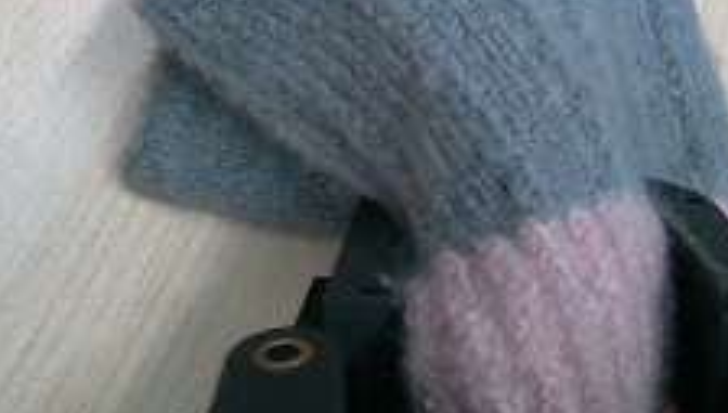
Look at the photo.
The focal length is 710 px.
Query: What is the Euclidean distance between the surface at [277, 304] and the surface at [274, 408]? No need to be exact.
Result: Somewhere around 48 millimetres.
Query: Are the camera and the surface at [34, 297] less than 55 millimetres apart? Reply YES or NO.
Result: NO.
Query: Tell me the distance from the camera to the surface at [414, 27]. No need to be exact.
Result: The depth is 82 millimetres.
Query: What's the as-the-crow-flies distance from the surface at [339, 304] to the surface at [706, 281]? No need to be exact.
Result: roughly 40 millimetres
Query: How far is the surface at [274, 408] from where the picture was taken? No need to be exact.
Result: 63 millimetres or so.
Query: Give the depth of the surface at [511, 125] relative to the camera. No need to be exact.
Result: Roughly 80 millimetres.
